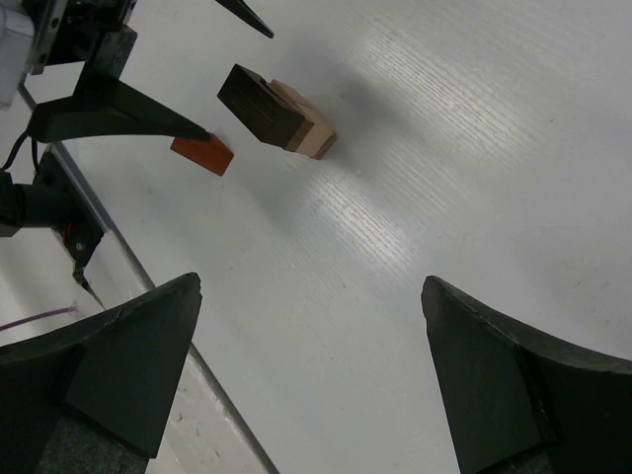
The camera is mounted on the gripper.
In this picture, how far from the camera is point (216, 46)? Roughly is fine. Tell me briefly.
From the lens, point (216, 46) is about 16 inches away.

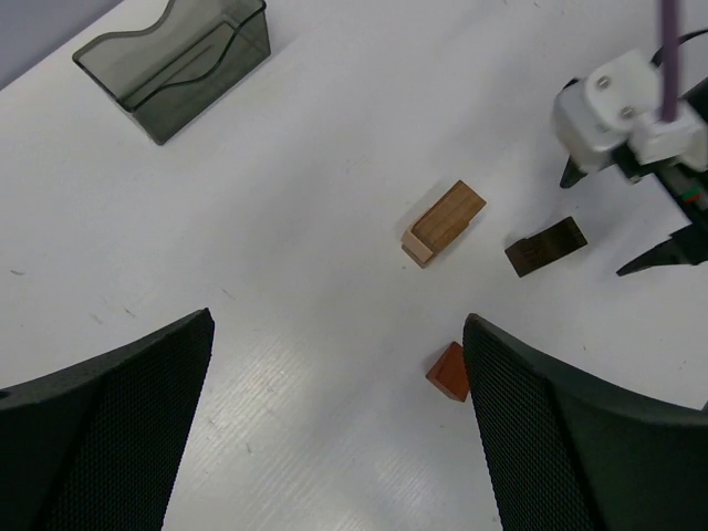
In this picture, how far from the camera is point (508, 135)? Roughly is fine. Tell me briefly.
From the lens, point (508, 135) is about 17 inches away.

